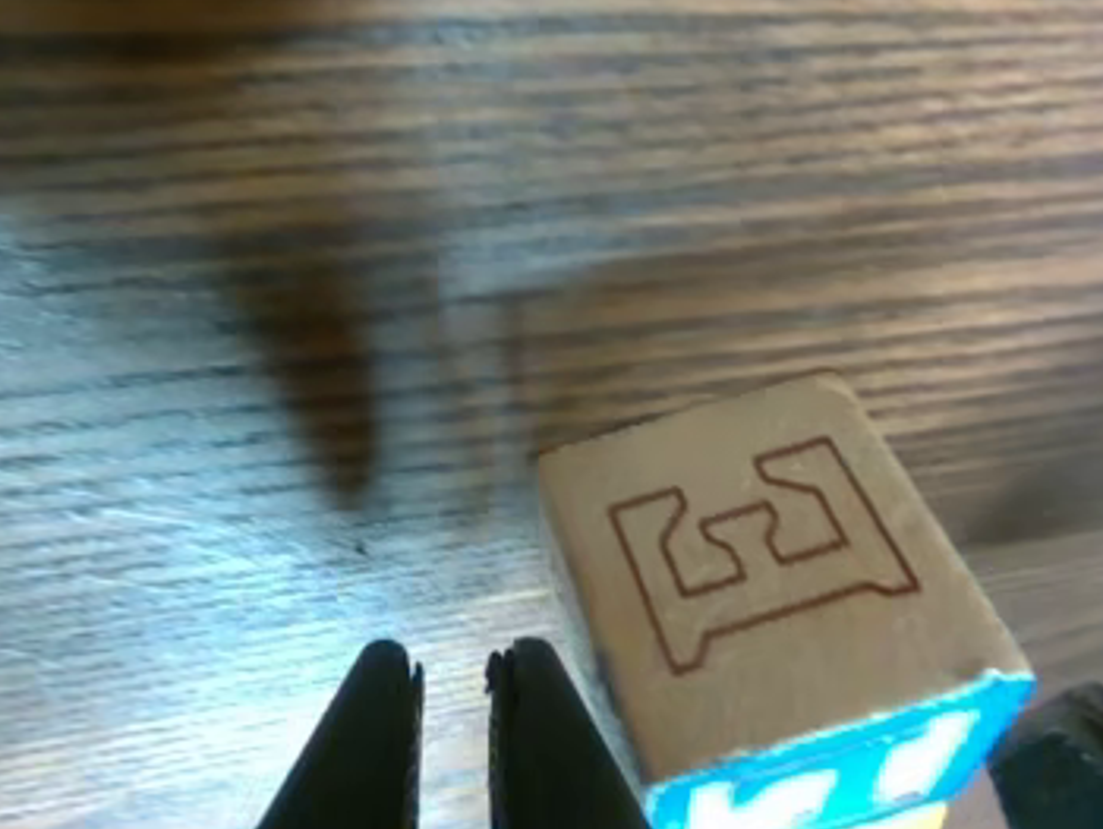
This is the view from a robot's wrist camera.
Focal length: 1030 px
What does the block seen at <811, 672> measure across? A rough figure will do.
Best guess: 3 cm.
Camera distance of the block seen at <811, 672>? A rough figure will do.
8 cm, roughly.
